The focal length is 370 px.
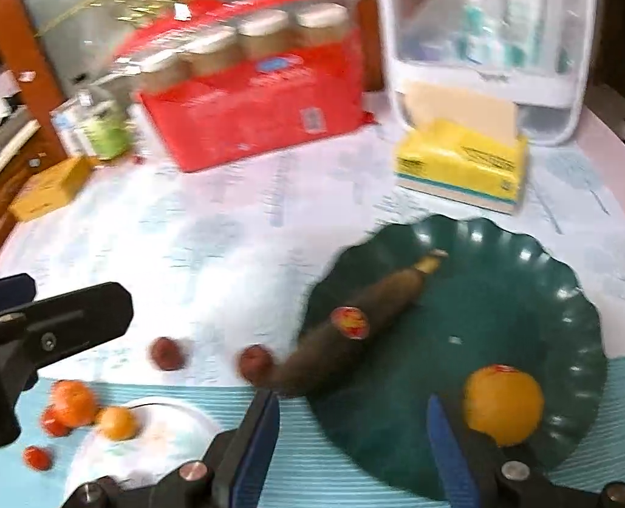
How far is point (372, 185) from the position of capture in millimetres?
416

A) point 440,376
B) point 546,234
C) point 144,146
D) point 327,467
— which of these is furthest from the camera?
point 144,146

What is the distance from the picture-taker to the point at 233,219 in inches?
16.70

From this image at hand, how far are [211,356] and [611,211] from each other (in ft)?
1.487

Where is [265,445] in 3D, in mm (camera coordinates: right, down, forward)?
(-14, 52, 91)

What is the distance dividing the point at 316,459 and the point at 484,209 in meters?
0.291

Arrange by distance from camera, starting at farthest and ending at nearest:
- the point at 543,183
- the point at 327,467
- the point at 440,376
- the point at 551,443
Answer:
the point at 543,183, the point at 440,376, the point at 327,467, the point at 551,443

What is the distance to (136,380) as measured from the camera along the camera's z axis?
12.03 inches

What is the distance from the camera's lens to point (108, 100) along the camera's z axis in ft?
1.820

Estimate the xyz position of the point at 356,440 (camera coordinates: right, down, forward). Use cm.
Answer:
(2.6, 11.9, 21.5)

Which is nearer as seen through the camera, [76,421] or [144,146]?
[76,421]

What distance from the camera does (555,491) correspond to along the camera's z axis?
5.5 centimetres

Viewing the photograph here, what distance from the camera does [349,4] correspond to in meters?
0.375

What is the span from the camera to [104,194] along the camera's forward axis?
563 mm

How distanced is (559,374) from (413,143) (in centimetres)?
26.6

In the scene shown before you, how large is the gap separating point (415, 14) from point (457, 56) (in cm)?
7.5

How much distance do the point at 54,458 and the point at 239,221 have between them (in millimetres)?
331

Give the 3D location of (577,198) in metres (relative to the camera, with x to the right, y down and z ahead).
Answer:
(0.300, -0.075, 0.345)

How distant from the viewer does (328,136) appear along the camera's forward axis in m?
0.500

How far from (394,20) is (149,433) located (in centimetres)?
48.1

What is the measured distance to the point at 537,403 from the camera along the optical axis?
0.587 feet

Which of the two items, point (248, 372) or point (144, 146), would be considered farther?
point (144, 146)

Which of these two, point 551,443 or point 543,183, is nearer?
point 551,443
